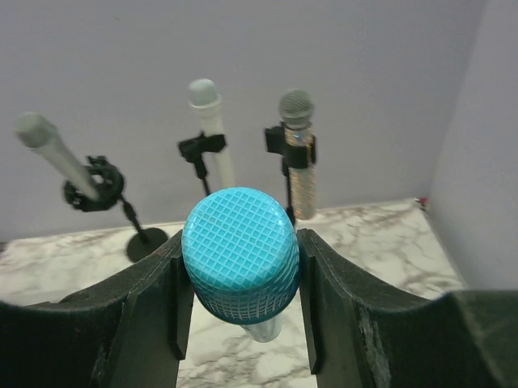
Input: how far between the microphone at pixel x=239, y=246 and the stand at pixel x=148, y=240
A. 0.735m
B. 0.170m
C. 0.354m
Output: A.
Input: What's the minimum gripper opening that fits around the microphone at pixel x=239, y=246?
A. 0.047m
B. 0.097m
C. 0.023m
D. 0.200m
Output: A.
Input: Tell me the distance from the viewpoint to the stand at pixel x=148, y=240.
A. 0.786m
B. 0.429m
Output: A.
